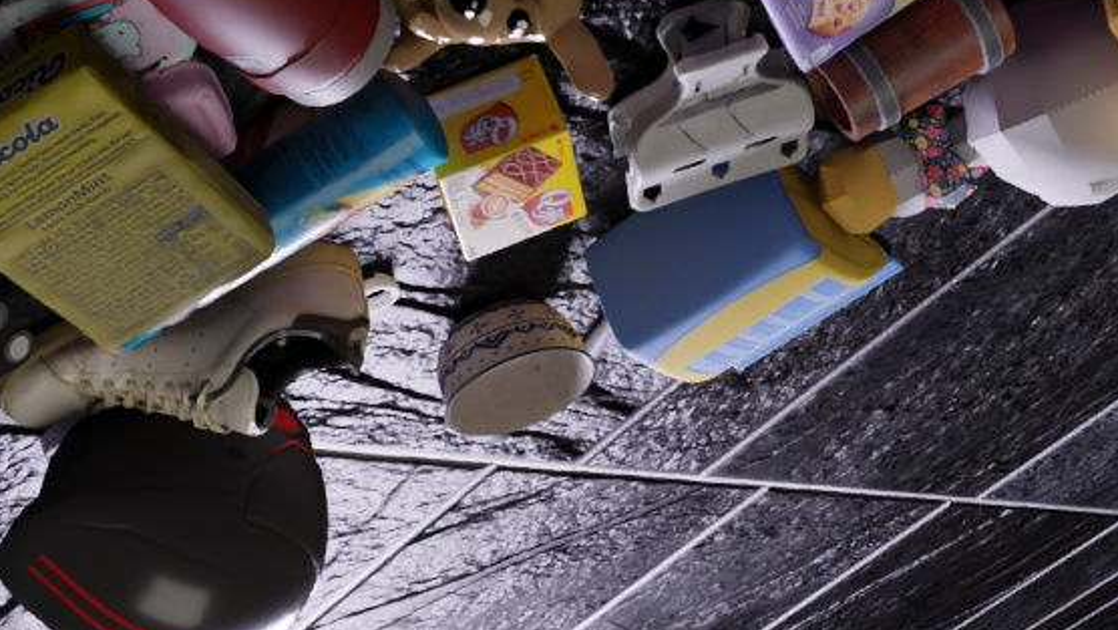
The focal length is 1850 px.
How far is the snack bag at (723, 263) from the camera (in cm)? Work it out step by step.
Edge pixels: (612, 335), (824, 208)
True size across the view ≈ 17.6 cm
Size in pixels = sqrt((824 - 612)^2 + (335 - 208)^2) = 247 px
Distance = focal length * true size / size in pixels = 1850 * 17.6 / 247 = 131.8 cm
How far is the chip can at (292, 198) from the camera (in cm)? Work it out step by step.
Edge pixels: (167, 323), (450, 153)
True size across the view ≈ 18.8 cm
Size in pixels = sqrt((450 - 167)^2 + (323 - 153)^2) = 330 px
Distance = focal length * true size / size in pixels = 1850 * 18.8 / 330 = 105.4 cm
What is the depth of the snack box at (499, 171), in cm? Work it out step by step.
Edge pixels: (473, 78), (535, 237)
True size across the view ≈ 10.4 cm
Size in pixels = sqrt((535 - 473)^2 + (237 - 78)^2) = 171 px
Distance = focal length * true size / size in pixels = 1850 * 10.4 / 171 = 112.5 cm
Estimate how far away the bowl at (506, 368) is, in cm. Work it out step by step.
Edge pixels: (437, 368), (594, 368)
True size across the view ≈ 11.4 cm
Size in pixels = 594 - 437 = 157 px
Distance = focal length * true size / size in pixels = 1850 * 11.4 / 157 = 134.3 cm
